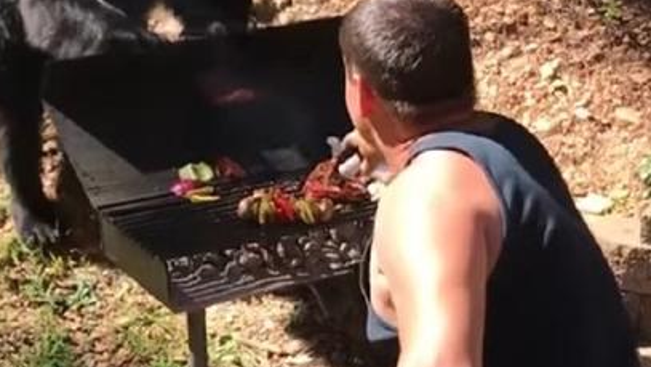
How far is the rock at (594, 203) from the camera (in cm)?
520.3
